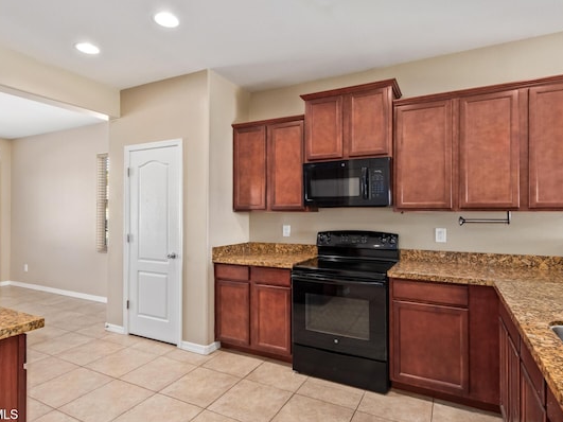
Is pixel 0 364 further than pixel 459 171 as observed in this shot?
No

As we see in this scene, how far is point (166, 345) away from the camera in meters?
3.46

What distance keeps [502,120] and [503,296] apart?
1.32 meters

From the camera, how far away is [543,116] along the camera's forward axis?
234 centimetres

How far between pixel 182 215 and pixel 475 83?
9.40 feet

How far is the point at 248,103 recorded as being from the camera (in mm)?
3903

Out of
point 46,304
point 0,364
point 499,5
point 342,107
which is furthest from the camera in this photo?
point 46,304

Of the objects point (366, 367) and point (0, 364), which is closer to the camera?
point (0, 364)

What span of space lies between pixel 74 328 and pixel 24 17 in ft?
10.6

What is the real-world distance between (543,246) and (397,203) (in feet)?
3.65

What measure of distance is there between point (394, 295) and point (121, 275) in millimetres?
2883

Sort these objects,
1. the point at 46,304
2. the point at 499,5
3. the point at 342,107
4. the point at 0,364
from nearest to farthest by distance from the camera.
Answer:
the point at 0,364 → the point at 499,5 → the point at 342,107 → the point at 46,304

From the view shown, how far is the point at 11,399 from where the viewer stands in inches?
54.4

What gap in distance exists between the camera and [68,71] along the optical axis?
10.7 ft

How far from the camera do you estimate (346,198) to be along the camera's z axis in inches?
116

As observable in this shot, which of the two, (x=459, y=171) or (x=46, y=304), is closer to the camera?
(x=459, y=171)

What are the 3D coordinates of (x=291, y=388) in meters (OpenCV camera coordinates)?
(0.07, 1.36, 2.64)

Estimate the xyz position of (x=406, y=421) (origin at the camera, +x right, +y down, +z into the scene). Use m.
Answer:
(0.80, 1.35, 2.22)

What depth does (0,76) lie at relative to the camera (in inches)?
108

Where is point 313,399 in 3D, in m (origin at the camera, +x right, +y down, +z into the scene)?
(0.23, 1.35, 2.49)

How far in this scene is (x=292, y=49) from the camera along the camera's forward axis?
2.85 metres

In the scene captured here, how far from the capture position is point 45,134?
5.85 m

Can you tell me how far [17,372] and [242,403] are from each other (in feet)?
4.85
